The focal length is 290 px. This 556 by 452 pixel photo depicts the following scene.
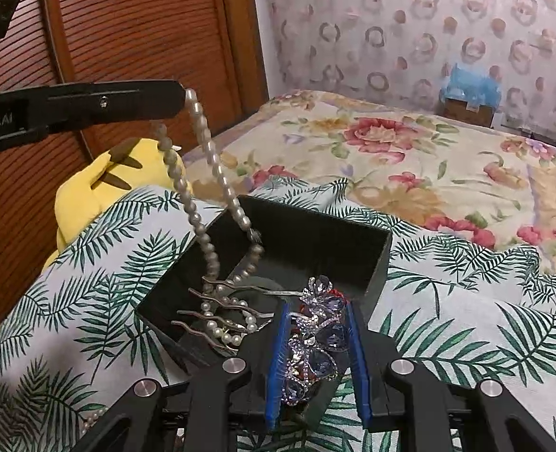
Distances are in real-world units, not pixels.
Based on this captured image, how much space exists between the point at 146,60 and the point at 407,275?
1.025 metres

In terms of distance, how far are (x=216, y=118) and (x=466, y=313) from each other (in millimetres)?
1211

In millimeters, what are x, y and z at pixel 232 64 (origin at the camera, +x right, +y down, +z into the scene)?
(-221, -712, 1157)

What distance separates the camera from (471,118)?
1295 mm

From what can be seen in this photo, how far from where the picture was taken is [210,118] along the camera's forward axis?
1.163m

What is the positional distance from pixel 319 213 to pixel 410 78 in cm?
186.4

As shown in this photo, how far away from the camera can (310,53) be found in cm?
184.3

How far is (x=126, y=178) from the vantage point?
0.634 meters

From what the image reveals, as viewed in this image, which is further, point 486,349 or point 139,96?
point 486,349

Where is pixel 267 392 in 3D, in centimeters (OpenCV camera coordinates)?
(-0.4, 4.5, 7.1)

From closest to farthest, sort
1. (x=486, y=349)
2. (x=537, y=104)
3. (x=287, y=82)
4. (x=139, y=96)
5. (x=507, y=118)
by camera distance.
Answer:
1. (x=139, y=96)
2. (x=486, y=349)
3. (x=537, y=104)
4. (x=507, y=118)
5. (x=287, y=82)

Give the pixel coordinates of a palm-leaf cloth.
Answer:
(485, 344)

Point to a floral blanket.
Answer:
(414, 154)

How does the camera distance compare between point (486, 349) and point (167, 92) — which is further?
point (486, 349)

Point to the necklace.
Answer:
(215, 163)

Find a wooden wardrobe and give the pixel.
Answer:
(105,11)

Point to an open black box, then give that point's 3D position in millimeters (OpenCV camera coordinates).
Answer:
(353,259), at (53, 24, 202)

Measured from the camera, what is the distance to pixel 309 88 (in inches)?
80.80

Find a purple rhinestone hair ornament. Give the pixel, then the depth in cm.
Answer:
[319,344], 11.5 cm

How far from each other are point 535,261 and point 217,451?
0.598m

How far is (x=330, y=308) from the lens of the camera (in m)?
0.126

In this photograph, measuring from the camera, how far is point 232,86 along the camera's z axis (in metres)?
1.205

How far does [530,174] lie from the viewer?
0.695 m
